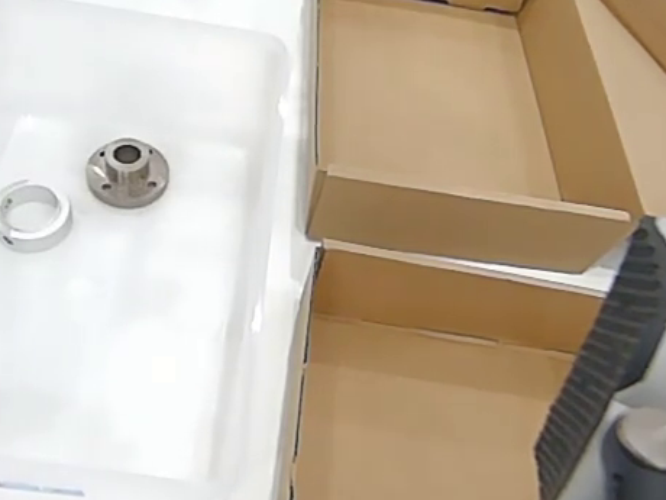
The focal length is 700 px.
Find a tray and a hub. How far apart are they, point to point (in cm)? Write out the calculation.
Tray: pixel (164, 89), depth: about 50.1 cm
Hub: pixel (119, 171), depth: about 46.1 cm
Offset across the image: about 6.8 cm
Depth offset = 50.1 - 46.1 = 4.0 cm
Distance = sqrt(offset across the image^2 + depth offset^2) = sqrt(6.8^2 + 4.0^2) = 7.9 cm
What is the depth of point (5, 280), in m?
0.43
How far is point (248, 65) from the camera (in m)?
0.47
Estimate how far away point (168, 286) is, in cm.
44.2
